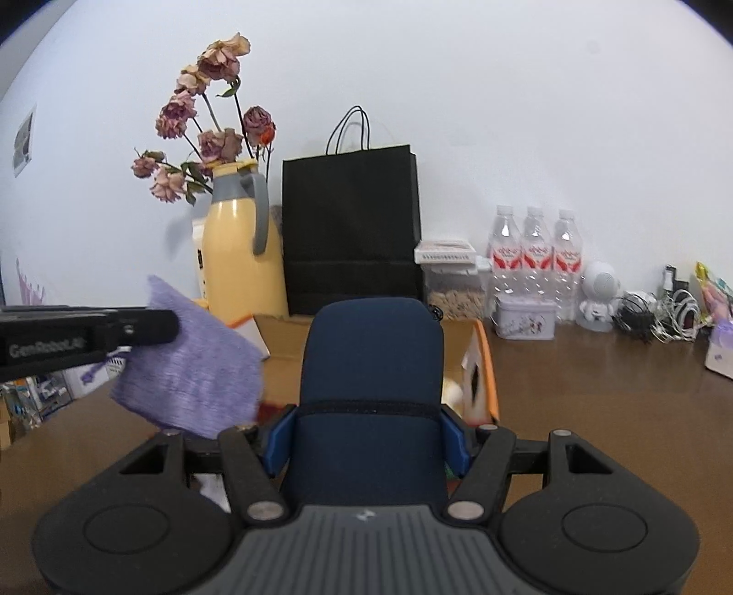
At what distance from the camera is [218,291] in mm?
518

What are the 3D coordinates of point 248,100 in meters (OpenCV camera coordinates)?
(-0.286, -0.554, 0.646)

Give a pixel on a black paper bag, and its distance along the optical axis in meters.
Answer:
(350, 228), 0.589 meters

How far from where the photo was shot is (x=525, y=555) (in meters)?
0.041

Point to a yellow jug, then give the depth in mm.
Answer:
(238,256), 496 mm

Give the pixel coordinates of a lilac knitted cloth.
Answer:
[192,366]

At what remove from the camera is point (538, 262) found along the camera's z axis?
1.880 feet

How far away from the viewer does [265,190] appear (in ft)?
1.499

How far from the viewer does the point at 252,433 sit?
0.097m

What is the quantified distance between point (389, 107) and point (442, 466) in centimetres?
69.4

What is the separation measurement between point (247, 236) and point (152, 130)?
2.211 ft

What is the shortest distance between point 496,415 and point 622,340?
19.08 inches

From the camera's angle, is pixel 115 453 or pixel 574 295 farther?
pixel 574 295

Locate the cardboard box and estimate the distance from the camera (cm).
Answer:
(485,366), 29.2 cm

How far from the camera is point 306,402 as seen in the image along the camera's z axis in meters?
0.129

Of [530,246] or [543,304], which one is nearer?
[543,304]

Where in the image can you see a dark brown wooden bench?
[595,389]

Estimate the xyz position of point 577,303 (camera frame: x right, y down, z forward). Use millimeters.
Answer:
(426, -55, 594)

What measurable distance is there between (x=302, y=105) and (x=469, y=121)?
36.2 cm

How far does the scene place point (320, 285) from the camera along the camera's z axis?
63.4 cm

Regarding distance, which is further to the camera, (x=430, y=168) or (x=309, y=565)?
(x=430, y=168)

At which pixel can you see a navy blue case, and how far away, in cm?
(374, 366), 13.5 cm

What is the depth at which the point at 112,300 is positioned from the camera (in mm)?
971
